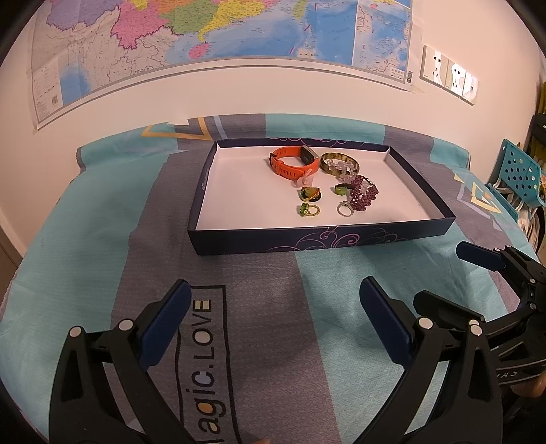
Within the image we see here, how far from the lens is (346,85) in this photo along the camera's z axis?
0.327 meters

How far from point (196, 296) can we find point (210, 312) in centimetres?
1.9

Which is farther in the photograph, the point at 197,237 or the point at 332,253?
the point at 332,253

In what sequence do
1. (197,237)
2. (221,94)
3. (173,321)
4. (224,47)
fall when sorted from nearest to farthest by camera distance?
1. (173,321)
2. (197,237)
3. (224,47)
4. (221,94)

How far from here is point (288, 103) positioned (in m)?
0.347

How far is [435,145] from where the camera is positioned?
399mm

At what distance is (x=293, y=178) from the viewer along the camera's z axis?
26.3 cm

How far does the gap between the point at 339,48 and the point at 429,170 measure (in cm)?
29.3

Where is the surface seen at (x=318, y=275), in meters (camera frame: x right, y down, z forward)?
(0.037, 0.047, 0.171)

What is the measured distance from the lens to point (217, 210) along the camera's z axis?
22.1 centimetres

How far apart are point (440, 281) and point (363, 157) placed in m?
0.238

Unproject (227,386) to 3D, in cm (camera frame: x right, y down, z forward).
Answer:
(-3.1, 10.9, 10.3)

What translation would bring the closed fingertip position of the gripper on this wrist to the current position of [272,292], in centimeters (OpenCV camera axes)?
(-0.1, 2.2, 2.8)

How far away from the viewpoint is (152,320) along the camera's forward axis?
6.6 centimetres

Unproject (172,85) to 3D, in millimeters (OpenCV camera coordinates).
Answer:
(-186, -244, 290)

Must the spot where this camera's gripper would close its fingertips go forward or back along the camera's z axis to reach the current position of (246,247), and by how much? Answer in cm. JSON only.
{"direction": "forward", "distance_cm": 4.6}

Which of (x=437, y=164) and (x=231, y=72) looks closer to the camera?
(x=231, y=72)

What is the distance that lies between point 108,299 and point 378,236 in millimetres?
261

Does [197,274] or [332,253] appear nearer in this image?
[197,274]

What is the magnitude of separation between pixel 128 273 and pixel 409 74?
579 mm

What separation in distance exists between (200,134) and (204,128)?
15 mm

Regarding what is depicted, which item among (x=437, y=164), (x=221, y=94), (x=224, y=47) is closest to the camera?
(x=224, y=47)

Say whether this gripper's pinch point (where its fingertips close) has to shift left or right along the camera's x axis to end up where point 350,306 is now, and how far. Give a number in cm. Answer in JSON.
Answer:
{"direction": "right", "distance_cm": 6.1}

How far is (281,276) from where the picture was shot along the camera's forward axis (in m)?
0.170

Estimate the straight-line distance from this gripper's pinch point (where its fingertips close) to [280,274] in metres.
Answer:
0.042

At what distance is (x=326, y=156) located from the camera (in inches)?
12.26

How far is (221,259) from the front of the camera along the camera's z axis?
0.179m
